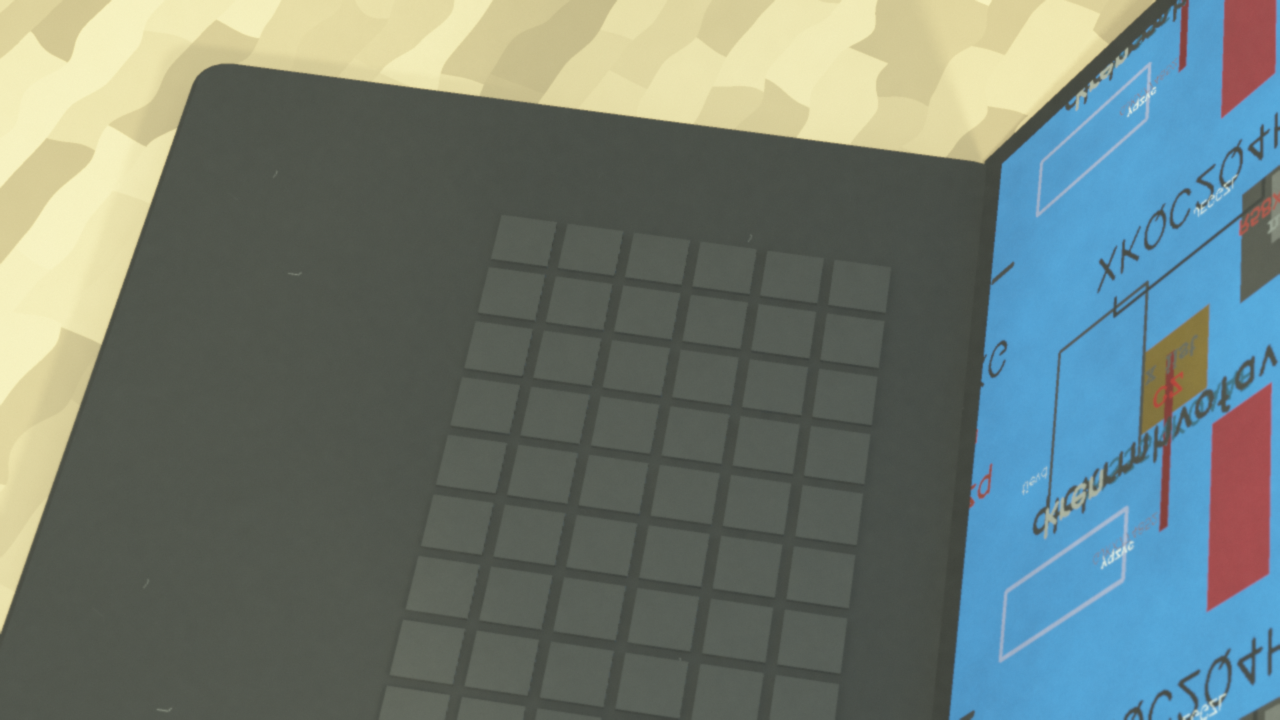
Comparing how far the point at (892, 263) and the point at (1165, 688) are from the camera, the nearer is the point at (1165, 688).
The depth at the point at (281, 599) is 63.4 cm.
Given the point at (1268, 718) and the point at (1083, 118), the farther one from the lens is the point at (1083, 118).
Seen from the camera, the point at (1131, 173) lies at a depth of 63.4 cm.
